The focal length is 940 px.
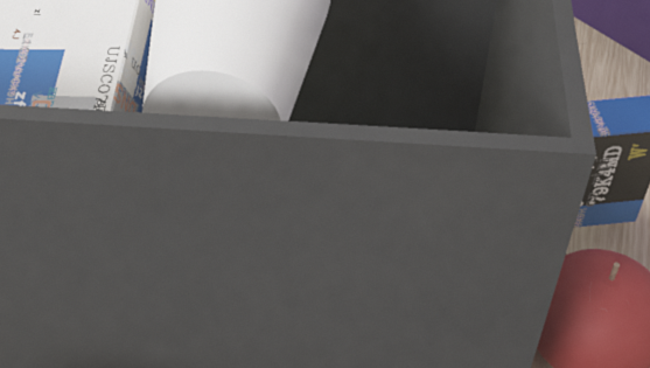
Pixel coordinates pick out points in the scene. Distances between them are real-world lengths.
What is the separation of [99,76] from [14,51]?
0.128ft

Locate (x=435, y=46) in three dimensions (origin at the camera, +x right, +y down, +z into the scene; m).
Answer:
(0.057, -0.071, 0.484)

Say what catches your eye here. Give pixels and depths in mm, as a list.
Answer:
- cup (235, 20): 314 mm

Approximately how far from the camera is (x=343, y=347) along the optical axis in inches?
13.55

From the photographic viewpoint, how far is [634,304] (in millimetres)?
428

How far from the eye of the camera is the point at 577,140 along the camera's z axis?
267 millimetres

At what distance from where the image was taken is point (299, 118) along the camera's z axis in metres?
0.529

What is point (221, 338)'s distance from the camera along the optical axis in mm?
347

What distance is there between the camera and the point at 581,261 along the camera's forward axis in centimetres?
44.5

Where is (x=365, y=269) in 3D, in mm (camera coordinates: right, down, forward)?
(13, 28, 309)

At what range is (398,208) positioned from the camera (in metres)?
0.286

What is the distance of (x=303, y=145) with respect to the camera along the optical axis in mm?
269
